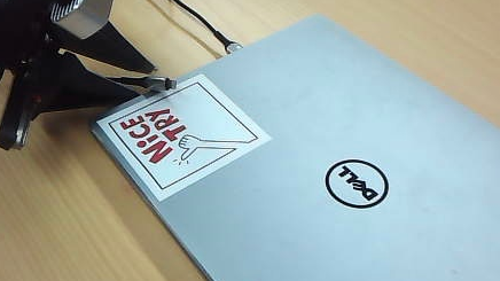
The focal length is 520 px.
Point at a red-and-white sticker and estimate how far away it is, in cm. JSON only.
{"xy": [182, 133], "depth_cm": 36.5}
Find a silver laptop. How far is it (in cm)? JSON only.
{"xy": [401, 251], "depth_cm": 30.1}
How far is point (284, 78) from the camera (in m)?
0.404
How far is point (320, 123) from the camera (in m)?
0.371
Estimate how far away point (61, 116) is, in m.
0.406
